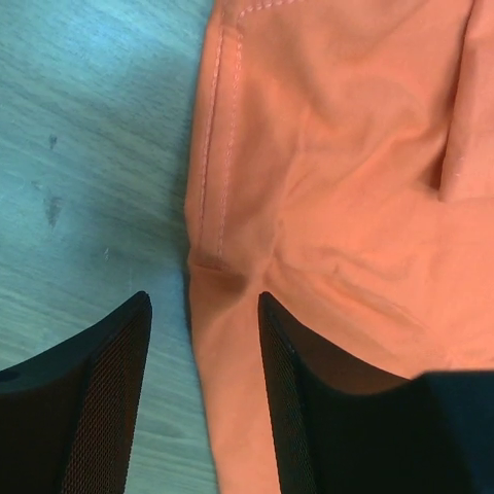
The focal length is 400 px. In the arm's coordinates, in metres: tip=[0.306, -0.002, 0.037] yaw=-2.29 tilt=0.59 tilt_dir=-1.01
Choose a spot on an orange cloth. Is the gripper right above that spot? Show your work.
Orange cloth: at (367, 172)
Spot straight below the gripper: (194, 273)
Error right in the picture: about 0.076 m
Error up in the picture: about 0.040 m
Picture right, in the arm's axes = (cos(yaw), sin(yaw)) = (cos(-2.29), sin(-2.29)) = (-0.659, -0.752)
Picture up, in the arm's axes = (-sin(yaw), cos(yaw)) = (0.752, -0.659)
Move = error right * picture right + error up * picture up = 0.076 * (-0.659, -0.752) + 0.040 * (0.752, -0.659) = (-0.020, -0.084) m
Target = tip + move = (0.306, -0.002) + (-0.020, -0.084) = (0.286, -0.086) m
Distance to move = sqrt((-0.020)^2 + (-0.084)^2) = 0.086 m
Lined up (within 0.02 m)? 0.086 >= 0.02, so no
